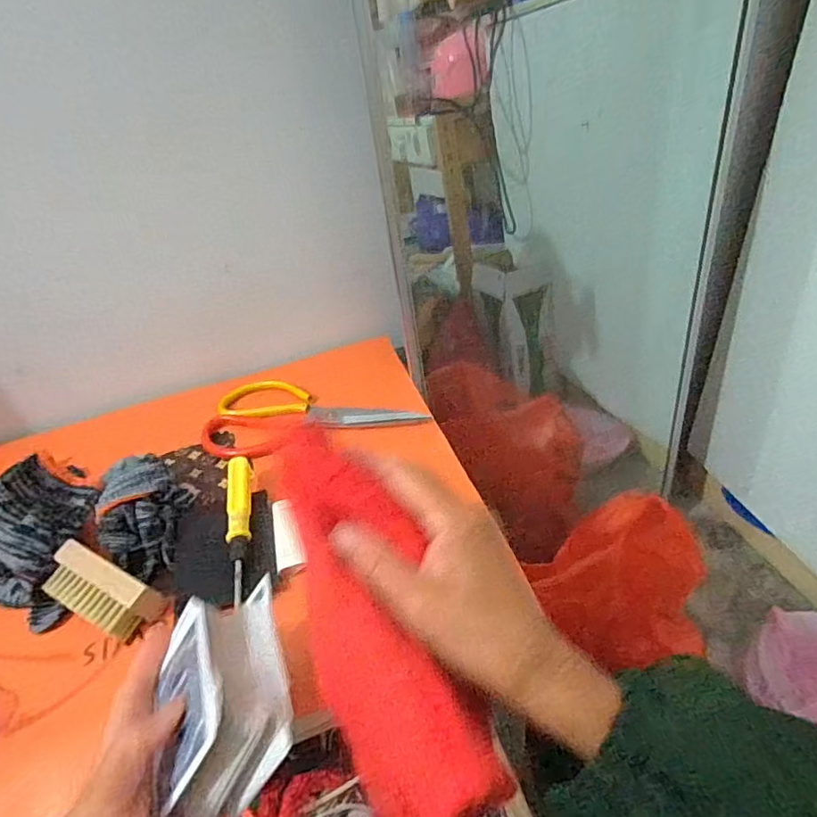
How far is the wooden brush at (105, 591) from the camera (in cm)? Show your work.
Edge pixels: (55, 553), (159, 619)
Actual size parallel to the image plane ~ 9.3 cm
Size in the image = sqrt((159 - 55)**2 + (619 - 553)**2) = 123 px
Focal length ~ 550 px
Distance = focal length * actual size / size in the image = 550 * 9.3 / 123 = 41.6 cm
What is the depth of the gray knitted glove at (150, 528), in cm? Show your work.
Edge pixels: (162, 457), (121, 568)
Actual size parallel to the image plane ~ 10.0 cm
Size in the image = sqrt((162 - 121)**2 + (568 - 457)**2) = 118 px
Distance = focal length * actual size / size in the image = 550 * 10.0 / 118 = 46.6 cm
